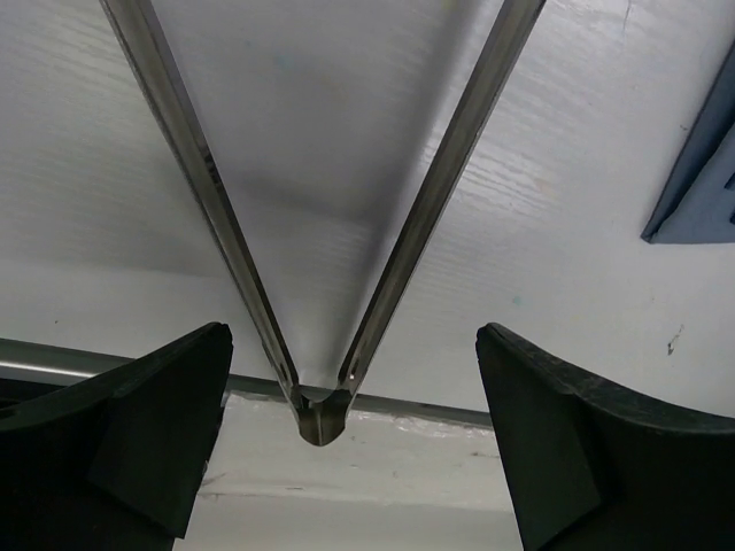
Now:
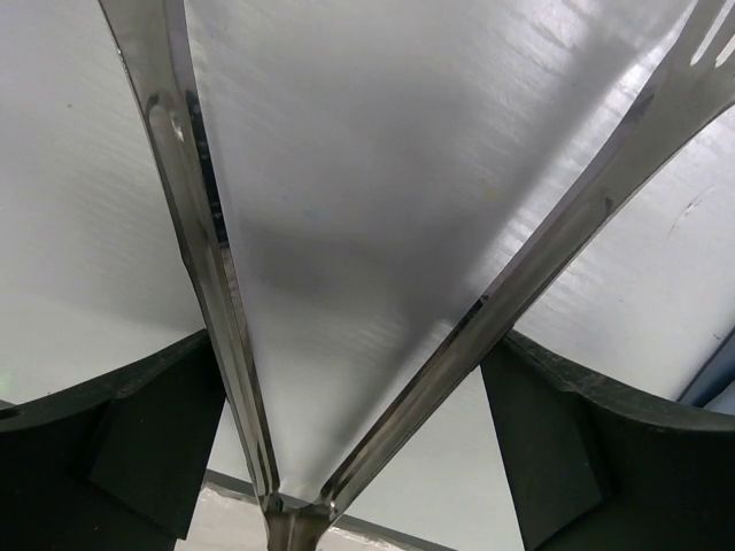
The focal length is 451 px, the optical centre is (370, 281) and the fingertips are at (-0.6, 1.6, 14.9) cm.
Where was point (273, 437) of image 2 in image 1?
[289, 344]
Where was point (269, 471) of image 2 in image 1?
[289, 375]
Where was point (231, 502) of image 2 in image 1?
[258, 404]
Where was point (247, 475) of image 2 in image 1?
[272, 374]
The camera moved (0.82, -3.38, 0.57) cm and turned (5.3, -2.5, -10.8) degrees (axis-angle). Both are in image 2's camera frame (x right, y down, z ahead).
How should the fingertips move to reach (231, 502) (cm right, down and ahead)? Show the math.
Same point in image 1: (258, 404)
Lens distortion: small
Without the rotation = (258, 404) rotated by (-5.3, 2.5, 10.8) degrees = (251, 426)
Parallax in y = 426 - 502 = -76 px
Pixels from centre = 426 - 281 = 145 px
Depth = (focal length * move down - pixels from centre * move ahead) / parallax = (451 * (-3.38) - 145 * 0.57) / (-76) = (-1524.38 - 82.65) / (-76) = -1607.03 / (-76) = 21.1 cm
Right of the camera = (x - centre x) * depth / focal length = (231 - 370) * 21.1 / 451 = -6.5 cm
Down from the camera = (y - centre y) * depth / focal length = (502 - 281) * 21.1 / 451 = 10.3 cm
Offset = (right, down, depth) - fingertips = (-6.5, 10.3, 21.1) - (-0.6, 1.6, 14.9) = (-5.9, 8.7, 6.2) cm
Between the fingers? no
